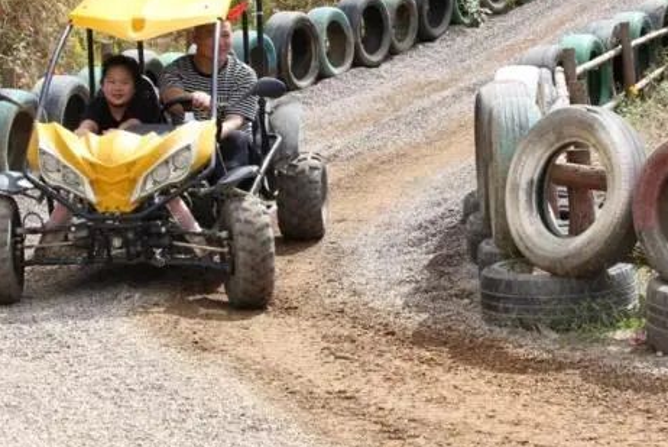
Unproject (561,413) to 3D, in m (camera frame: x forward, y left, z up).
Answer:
(7.89, -1.08, -0.90)

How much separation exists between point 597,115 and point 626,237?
0.78 m

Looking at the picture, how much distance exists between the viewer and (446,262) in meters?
11.2

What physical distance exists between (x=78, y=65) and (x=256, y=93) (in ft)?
25.0

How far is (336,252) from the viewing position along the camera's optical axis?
38.7 feet

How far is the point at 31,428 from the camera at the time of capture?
770 centimetres

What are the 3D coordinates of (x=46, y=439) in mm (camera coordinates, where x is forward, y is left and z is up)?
(7551, 1273, -956)

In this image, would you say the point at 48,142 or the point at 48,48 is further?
the point at 48,48

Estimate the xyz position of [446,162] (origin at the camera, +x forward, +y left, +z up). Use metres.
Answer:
(14.79, -1.00, 0.54)

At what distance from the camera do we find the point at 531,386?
8.37m

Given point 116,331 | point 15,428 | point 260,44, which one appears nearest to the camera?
point 15,428

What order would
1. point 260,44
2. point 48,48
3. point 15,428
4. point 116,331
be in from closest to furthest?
point 15,428
point 116,331
point 260,44
point 48,48

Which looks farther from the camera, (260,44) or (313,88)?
(313,88)

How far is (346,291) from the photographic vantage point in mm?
10696

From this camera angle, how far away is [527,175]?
981 centimetres

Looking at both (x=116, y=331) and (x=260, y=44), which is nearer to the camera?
(x=116, y=331)

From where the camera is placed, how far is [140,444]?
7456mm

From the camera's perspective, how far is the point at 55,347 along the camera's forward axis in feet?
29.8

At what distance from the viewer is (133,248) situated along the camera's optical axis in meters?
10.0

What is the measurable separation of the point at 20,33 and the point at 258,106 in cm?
700

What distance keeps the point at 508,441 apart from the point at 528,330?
81.5 inches

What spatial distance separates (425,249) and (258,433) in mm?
4226

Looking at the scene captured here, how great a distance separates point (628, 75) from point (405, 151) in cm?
224
